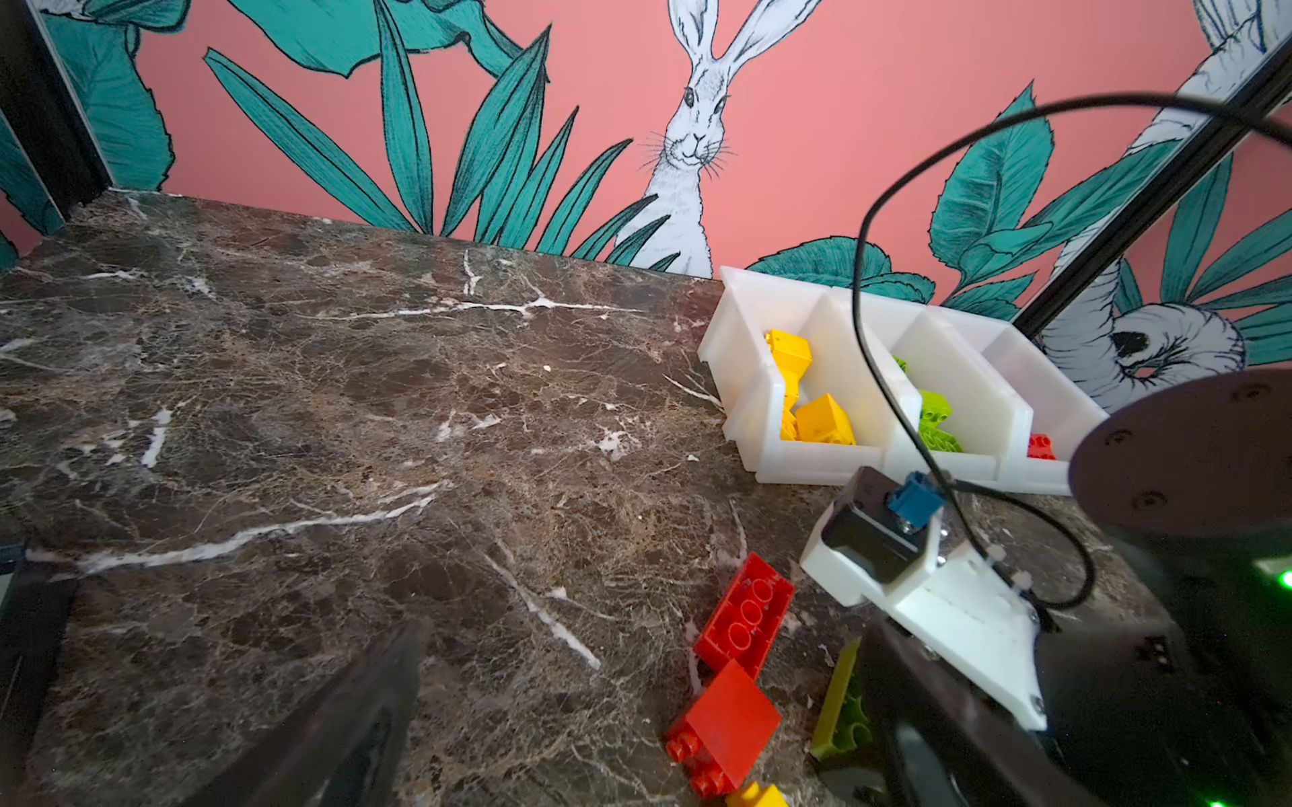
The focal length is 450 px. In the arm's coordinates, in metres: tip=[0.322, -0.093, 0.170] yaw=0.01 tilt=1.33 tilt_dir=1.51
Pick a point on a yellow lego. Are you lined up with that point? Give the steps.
Yellow lego: pixel (823, 421)
Going straight down, the gripper lands at: (535, 796)
Offset right in the image ≈ 0.188 m
Offset up in the image ≈ 0.221 m
Image right, in the arm's axes = (cos(yaw), sin(yaw)) = (cos(0.01), sin(0.01)) = (1.000, 0.010)
Image up, in the arm's axes = (-sin(yaw), cos(yaw)) = (-0.010, 1.000)
Move = offset right · image right + offset up · image up = 0.188 · (1.000, 0.010) + 0.221 · (-0.010, 1.000) = (0.186, 0.223) m
Goal = tip + move = (0.322, -0.093) + (0.186, 0.223) = (0.508, 0.130) m
Length of the move = √(0.186² + 0.223²) = 0.290 m
Lined up (within 0.02 m)? 0.290 ≥ 0.02, so no
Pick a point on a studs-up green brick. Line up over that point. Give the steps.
Studs-up green brick: pixel (841, 735)
Going straight down, the gripper lands at: (535, 796)
Offset right in the image ≈ 0.147 m
Offset up in the image ≈ 0.027 m
Image right, in the arm's axes = (cos(yaw), sin(yaw)) = (cos(0.01), sin(0.01)) = (1.000, 0.010)
Image up, in the arm's axes = (-sin(yaw), cos(yaw)) = (-0.010, 1.000)
Move = offset right · image right + offset up · image up = 0.147 · (1.000, 0.010) + 0.027 · (-0.010, 1.000) = (0.147, 0.028) m
Goal = tip + move = (0.322, -0.093) + (0.147, 0.028) = (0.469, -0.065) m
Length of the move = √(0.147² + 0.028²) = 0.150 m
Already lined up (within 0.02 m)? 0.150 ≥ 0.02, so no
